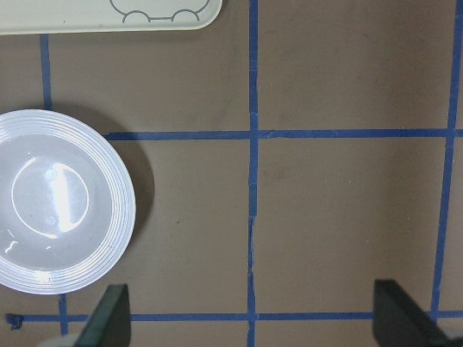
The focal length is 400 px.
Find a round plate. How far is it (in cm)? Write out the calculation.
Location: (40, 195)
Edge pixels: (40, 110), (40, 294)
Size in pixels = 294 − 110 = 184 px
Real size ≈ 22.3 cm
Depth = focal length × real size ÷ size in pixels = 400 × 22.3 ÷ 184 = 48.5 cm
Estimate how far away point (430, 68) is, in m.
0.467
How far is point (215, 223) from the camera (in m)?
0.498
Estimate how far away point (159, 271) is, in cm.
50.8
